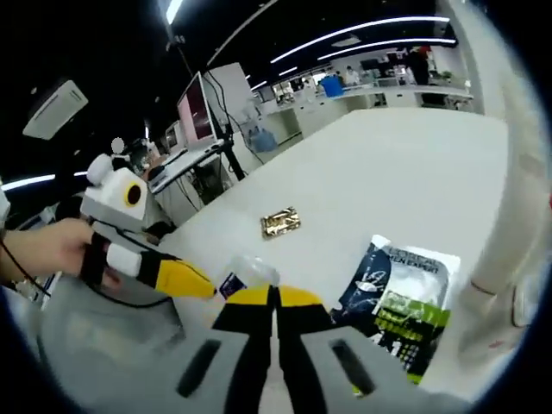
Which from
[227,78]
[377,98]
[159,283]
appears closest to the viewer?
[159,283]

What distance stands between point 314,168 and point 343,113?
8.032 ft

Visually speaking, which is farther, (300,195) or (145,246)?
(300,195)

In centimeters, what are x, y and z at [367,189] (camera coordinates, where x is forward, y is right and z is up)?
(27.9, 15.9, 2.8)

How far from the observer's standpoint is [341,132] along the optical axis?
0.599 metres

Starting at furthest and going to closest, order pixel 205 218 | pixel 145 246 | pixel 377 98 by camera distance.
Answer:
1. pixel 377 98
2. pixel 205 218
3. pixel 145 246

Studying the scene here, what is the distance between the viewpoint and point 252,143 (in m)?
3.473

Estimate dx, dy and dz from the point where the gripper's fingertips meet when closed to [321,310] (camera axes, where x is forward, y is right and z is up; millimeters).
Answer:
(-54, 11, 6)

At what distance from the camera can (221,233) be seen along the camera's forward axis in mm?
344

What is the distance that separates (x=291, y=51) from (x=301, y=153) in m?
5.220

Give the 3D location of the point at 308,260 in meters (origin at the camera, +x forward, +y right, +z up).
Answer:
(0.214, 0.042, -0.067)

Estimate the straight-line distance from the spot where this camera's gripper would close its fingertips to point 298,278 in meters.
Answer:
0.078

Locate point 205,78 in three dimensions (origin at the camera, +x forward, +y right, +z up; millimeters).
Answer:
(3279, -1632, 3031)

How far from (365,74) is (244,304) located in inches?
199.49

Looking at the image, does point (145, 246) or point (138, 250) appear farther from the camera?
point (145, 246)

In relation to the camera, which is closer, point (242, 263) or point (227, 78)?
point (242, 263)

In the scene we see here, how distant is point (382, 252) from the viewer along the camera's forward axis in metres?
0.174

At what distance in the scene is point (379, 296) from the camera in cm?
13.5

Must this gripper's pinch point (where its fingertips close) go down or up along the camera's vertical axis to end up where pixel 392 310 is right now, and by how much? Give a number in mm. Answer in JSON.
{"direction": "down", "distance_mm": 38}

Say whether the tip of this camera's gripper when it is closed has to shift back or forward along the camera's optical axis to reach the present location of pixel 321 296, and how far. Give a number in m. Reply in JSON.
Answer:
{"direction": "forward", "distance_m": 0.039}

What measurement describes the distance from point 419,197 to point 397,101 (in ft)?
6.898

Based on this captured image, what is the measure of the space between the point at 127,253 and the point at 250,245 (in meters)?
0.194

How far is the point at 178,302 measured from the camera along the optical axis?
8.74 inches

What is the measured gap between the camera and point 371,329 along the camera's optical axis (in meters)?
0.113

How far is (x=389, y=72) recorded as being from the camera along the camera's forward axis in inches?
101.57

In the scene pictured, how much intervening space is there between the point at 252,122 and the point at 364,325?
3993 millimetres

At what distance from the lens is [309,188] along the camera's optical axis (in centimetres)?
35.5
